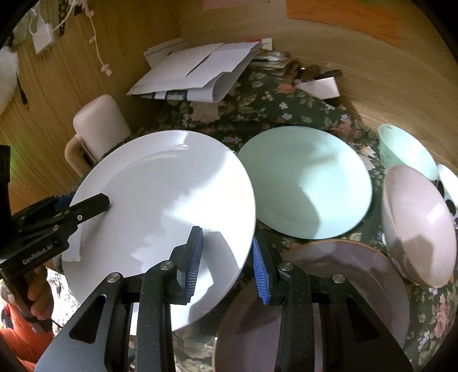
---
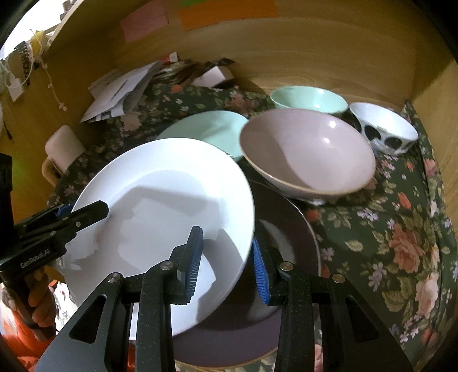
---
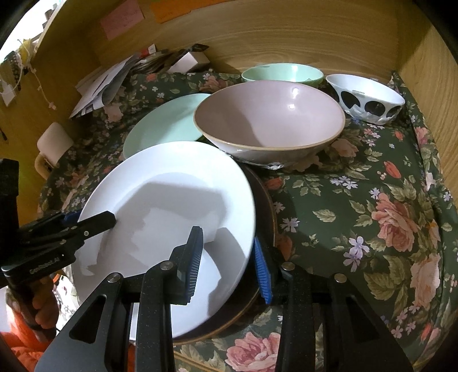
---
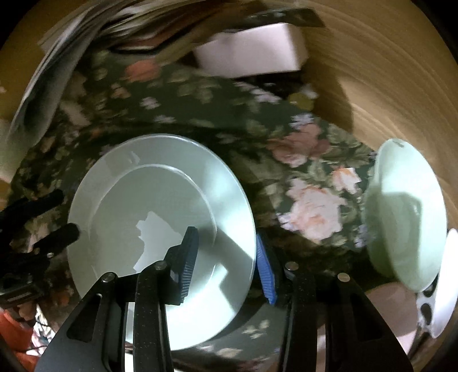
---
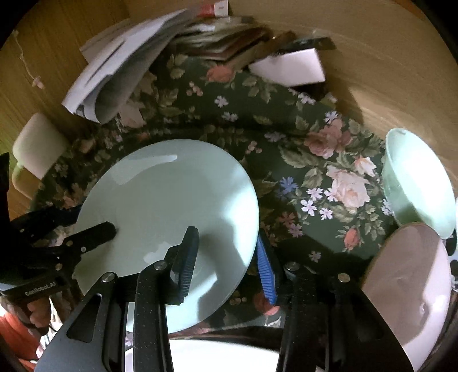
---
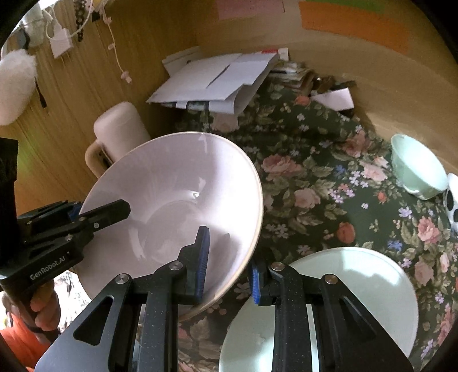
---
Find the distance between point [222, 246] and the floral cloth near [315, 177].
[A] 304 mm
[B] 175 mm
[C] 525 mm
B
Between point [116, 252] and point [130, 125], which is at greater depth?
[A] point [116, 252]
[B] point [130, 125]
B
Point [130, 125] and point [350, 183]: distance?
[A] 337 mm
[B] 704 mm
A
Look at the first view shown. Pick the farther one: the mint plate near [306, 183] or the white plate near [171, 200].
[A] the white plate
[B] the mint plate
B
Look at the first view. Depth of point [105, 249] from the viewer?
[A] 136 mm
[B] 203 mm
A
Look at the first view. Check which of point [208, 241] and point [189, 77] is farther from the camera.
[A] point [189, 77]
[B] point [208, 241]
A
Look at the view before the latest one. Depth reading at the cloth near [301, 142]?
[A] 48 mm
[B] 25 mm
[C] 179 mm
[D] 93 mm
C
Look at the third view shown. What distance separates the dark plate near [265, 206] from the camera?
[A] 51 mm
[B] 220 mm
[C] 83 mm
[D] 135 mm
D
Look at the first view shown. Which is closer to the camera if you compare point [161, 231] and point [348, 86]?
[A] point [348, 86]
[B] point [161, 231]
B
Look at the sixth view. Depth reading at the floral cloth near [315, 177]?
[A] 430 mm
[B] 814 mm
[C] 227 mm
C
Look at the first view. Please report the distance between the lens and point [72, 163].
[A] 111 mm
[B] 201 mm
B
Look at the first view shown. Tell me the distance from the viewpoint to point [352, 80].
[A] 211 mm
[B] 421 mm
A
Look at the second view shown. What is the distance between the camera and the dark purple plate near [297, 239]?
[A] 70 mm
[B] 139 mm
B
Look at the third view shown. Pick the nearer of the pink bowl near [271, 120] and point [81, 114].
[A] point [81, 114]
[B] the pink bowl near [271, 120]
B
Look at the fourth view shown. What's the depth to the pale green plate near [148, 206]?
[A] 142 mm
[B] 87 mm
A
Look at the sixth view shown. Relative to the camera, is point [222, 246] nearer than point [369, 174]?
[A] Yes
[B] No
A
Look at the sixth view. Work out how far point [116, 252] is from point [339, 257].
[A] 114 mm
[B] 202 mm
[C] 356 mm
B
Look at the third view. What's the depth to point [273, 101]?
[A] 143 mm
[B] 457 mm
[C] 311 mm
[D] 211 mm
D
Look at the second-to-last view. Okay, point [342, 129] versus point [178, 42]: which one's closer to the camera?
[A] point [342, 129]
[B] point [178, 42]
B
